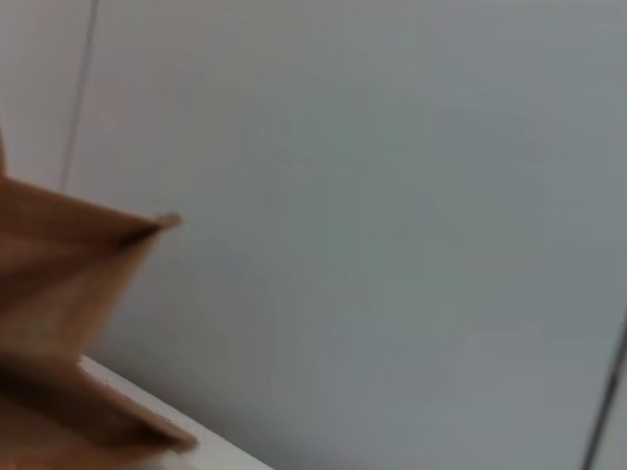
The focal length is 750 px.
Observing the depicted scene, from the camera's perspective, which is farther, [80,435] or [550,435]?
[80,435]

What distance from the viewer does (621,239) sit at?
1.118 feet

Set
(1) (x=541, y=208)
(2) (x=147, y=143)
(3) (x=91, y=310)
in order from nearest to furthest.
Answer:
(1) (x=541, y=208), (3) (x=91, y=310), (2) (x=147, y=143)

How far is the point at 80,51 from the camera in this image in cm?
56.0

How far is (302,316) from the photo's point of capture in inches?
17.53

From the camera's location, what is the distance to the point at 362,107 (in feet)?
1.368

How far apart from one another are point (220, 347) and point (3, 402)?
13.0 centimetres

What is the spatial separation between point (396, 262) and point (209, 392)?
0.165 metres

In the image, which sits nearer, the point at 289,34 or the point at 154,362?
the point at 289,34

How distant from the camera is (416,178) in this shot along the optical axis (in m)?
0.399

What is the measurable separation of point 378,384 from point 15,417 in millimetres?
200

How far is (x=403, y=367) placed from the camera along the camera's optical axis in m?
0.407

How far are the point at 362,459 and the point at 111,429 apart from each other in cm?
14.1

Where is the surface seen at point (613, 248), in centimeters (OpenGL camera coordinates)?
(13.6, -0.6, -34.3)

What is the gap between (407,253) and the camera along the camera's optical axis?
15.88 inches

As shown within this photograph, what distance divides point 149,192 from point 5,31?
21.0 cm

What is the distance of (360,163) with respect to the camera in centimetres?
41.9

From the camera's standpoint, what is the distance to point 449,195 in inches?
15.28

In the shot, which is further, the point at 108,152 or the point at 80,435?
the point at 108,152

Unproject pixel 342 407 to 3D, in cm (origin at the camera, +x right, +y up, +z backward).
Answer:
(1.7, -9.8, -43.1)

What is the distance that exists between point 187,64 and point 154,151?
6.4 centimetres

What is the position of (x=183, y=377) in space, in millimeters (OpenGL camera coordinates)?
(-87, -95, -506)

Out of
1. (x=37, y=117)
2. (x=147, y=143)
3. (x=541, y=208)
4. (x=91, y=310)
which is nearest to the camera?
(x=541, y=208)
